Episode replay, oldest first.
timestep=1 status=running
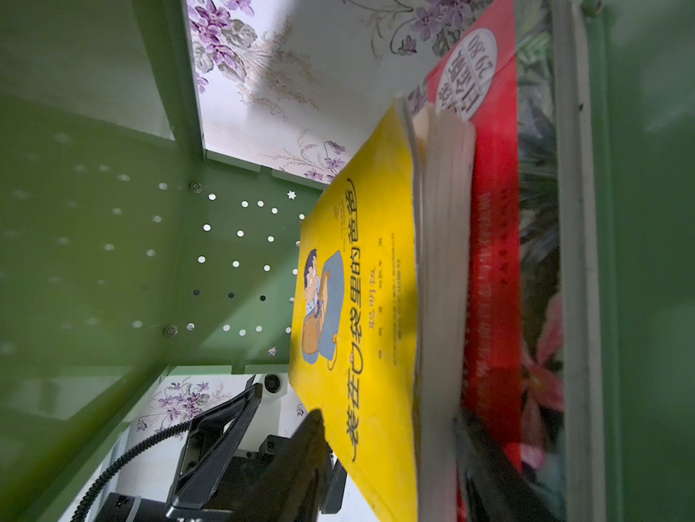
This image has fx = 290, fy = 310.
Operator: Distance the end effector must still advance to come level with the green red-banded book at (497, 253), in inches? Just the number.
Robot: 1.0
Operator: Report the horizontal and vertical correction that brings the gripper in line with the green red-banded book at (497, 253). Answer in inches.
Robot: 1.5 right; 1.8 up
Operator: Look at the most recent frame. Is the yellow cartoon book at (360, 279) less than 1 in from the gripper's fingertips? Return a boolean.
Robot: false
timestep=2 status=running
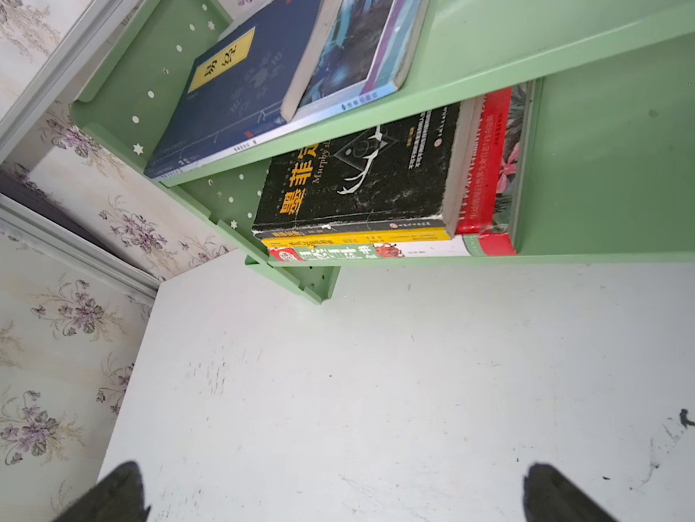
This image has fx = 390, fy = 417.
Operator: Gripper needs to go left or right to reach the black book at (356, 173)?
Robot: right
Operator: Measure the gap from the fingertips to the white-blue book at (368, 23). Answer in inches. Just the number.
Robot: 9.2
